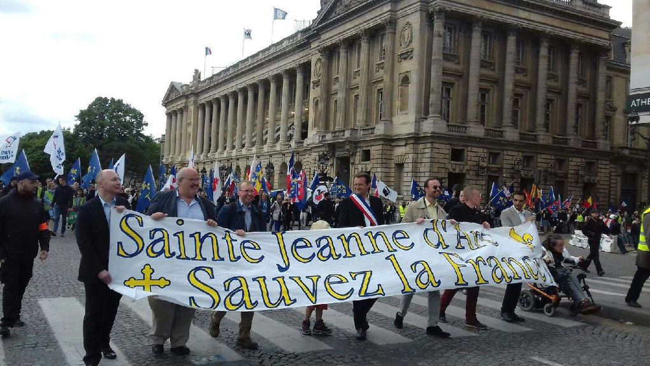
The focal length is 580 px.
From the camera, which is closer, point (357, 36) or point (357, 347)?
point (357, 347)

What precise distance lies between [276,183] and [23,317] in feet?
170

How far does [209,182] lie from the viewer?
28.2m

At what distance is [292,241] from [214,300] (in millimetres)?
1264

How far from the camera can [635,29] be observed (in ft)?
54.0

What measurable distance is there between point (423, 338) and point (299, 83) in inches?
2020

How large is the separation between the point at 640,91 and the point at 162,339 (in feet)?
47.2

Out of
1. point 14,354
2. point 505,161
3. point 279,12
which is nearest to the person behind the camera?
point 14,354

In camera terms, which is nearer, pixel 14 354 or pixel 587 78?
pixel 14 354

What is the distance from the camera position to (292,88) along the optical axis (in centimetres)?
6253

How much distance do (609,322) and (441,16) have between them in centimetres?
3370

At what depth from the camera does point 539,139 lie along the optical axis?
1722 inches

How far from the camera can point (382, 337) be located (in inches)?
293

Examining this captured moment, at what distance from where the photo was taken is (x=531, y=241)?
8.85 metres

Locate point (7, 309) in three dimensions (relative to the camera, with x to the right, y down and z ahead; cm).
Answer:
(-375, 149, 690)

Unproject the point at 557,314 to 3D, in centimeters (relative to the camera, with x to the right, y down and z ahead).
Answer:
(378, 214, 949)

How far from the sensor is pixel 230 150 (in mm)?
73250

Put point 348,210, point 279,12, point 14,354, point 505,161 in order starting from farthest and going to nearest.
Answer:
point 279,12, point 505,161, point 348,210, point 14,354

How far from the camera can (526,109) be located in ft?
148

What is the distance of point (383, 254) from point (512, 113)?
1537 inches

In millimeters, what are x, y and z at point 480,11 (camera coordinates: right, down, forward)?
(10978, -12105, 41375)

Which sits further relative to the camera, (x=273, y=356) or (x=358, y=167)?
(x=358, y=167)

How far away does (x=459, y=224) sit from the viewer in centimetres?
816
